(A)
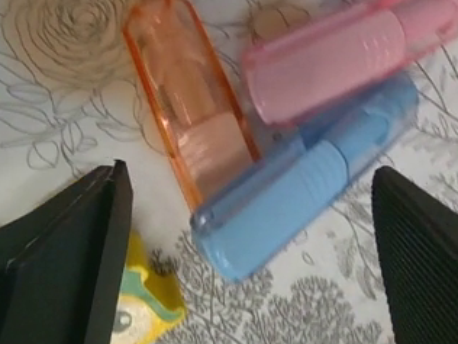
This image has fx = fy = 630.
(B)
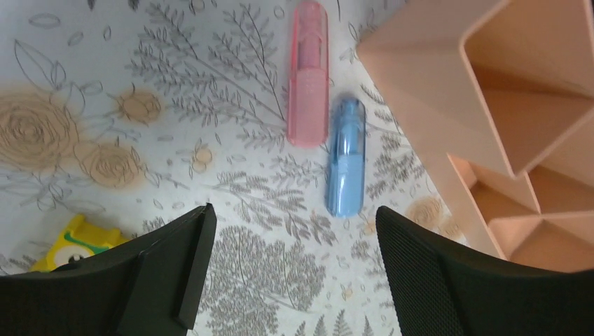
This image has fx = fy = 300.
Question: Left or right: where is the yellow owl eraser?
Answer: left

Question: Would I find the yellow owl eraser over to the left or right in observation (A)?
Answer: left

